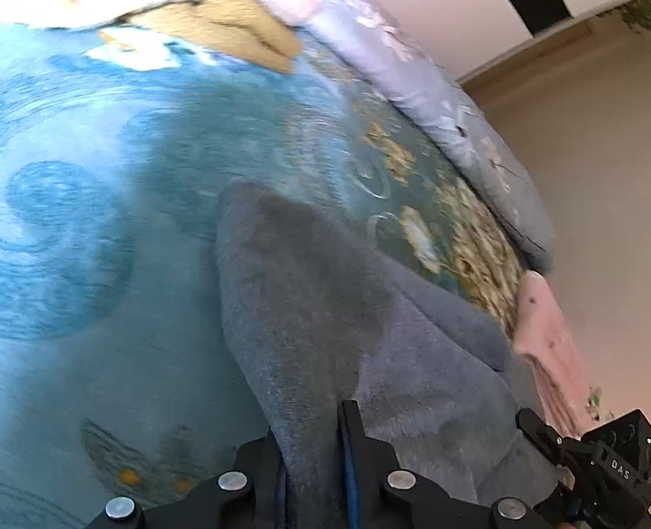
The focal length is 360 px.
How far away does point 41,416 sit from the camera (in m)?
0.10

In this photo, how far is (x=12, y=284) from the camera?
11.2 cm

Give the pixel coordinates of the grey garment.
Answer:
[312, 325]

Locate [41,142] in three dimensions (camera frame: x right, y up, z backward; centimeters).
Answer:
(-15.3, 7.5, -14.7)

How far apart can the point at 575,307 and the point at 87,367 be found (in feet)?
7.46

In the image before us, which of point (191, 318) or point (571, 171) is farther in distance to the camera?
point (571, 171)

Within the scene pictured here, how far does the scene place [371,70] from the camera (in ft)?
1.80

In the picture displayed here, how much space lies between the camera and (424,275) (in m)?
0.38

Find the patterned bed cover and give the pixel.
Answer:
(5, 266)

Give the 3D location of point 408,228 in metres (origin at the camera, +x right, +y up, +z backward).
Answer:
(0.094, 0.042, -0.406)

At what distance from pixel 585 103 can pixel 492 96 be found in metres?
1.03

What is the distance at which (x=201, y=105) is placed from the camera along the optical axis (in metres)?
0.25

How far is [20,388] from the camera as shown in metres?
0.10

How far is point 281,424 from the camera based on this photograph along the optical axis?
9.4 centimetres

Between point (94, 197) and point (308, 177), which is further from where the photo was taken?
point (308, 177)

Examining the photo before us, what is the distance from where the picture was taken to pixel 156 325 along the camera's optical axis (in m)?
0.16

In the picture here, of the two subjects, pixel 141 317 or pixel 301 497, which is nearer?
pixel 301 497

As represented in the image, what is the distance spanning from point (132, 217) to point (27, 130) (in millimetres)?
89

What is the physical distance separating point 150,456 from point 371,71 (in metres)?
0.61
